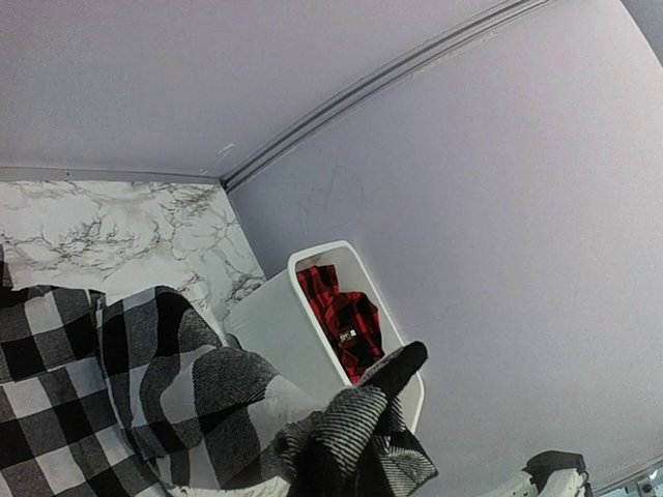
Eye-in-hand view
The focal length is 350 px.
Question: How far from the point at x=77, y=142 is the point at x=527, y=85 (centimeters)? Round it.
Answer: 74

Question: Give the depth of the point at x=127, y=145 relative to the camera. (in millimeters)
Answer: 435

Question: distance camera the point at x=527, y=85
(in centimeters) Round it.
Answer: 53

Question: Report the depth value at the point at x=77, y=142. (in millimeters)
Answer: 355

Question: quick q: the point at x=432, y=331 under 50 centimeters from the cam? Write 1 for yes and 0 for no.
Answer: 0

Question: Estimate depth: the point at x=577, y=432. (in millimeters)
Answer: 558

